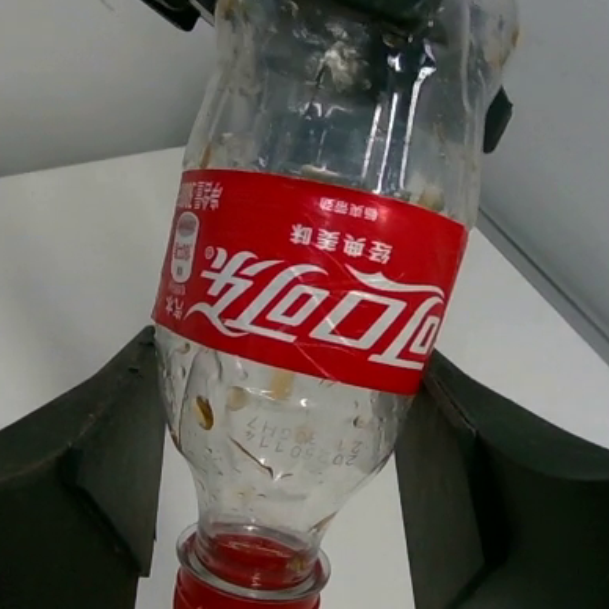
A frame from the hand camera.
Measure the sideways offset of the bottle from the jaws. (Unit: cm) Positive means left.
-0.9
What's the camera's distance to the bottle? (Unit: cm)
10.0
